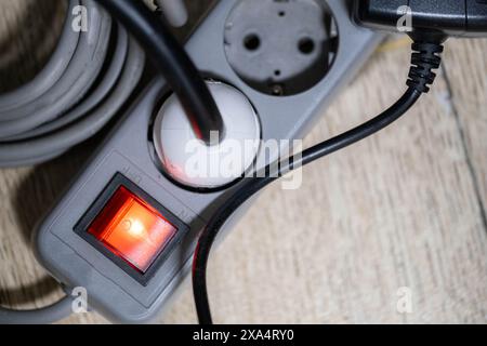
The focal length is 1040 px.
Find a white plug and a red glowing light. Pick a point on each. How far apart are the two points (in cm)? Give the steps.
White plug: at (221, 148), depth ≈ 35.3 cm
Red glowing light: at (132, 229), depth ≈ 36.5 cm
Gap in the image plane ≈ 4.2 cm
Depth gap = 36.5 − 35.3 = 1.2 cm
Straight-line distance = √(gap in the image plane² + depth gap²) = √(4.2² + 1.2²) = 4.4 cm
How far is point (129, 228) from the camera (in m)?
0.365
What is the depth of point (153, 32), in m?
0.306
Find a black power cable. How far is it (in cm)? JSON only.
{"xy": [310, 156], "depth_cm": 35.4}
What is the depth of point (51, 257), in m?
0.366
